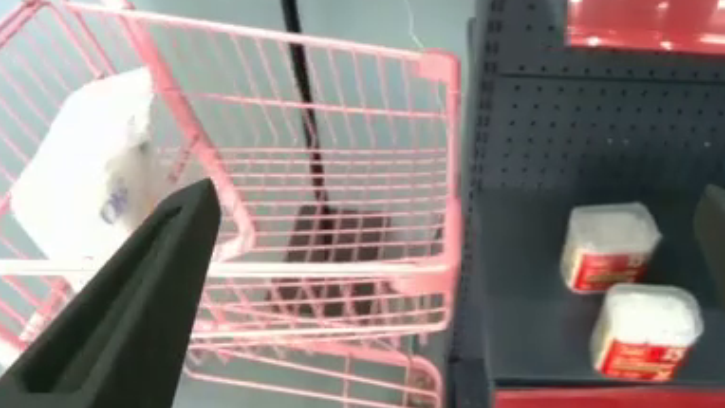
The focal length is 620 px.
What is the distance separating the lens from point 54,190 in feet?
1.818

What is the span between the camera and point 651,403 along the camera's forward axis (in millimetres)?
622

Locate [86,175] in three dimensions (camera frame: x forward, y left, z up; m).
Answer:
(0.558, 0.236, 0.024)

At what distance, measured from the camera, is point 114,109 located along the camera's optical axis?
0.614m

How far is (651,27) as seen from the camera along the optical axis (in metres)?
0.336

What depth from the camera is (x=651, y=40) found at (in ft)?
1.105

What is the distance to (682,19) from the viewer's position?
1.092 ft

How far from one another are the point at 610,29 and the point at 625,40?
0.035 feet

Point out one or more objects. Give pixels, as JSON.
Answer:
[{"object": "cart", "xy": [300, 128]}]

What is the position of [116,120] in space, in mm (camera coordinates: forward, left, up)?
(602, 226, 76)

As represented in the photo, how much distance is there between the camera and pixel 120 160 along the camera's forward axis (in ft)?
1.910

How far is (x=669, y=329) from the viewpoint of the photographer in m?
0.578
